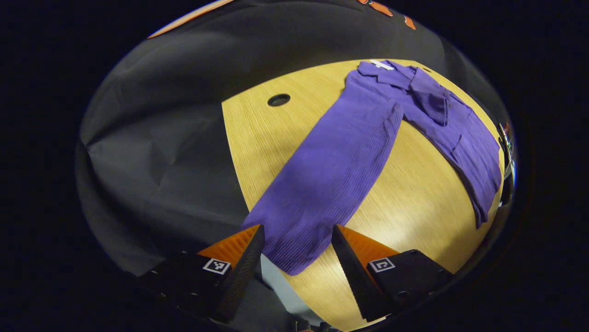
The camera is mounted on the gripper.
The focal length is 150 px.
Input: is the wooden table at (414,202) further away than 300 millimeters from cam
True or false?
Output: False.
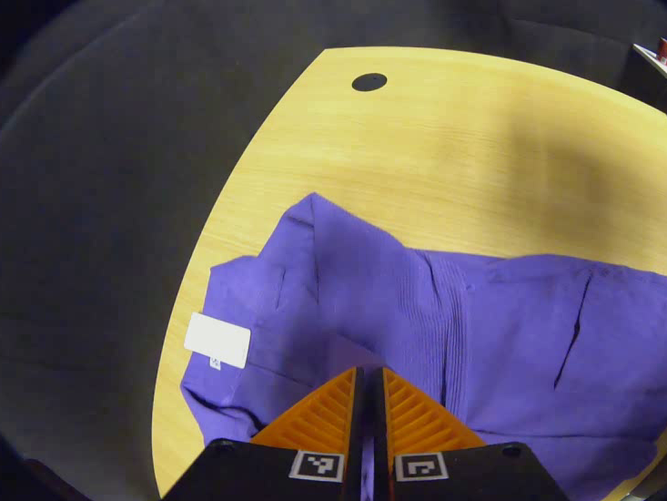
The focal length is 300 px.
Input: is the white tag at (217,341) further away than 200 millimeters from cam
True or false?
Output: True.
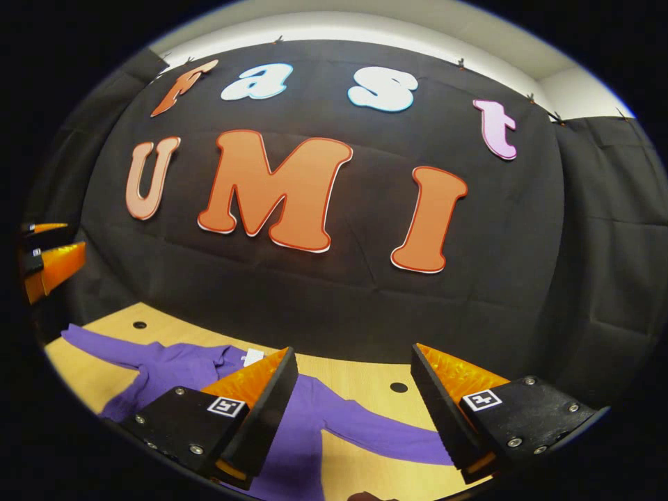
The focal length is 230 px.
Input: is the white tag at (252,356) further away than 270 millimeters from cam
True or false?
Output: True.
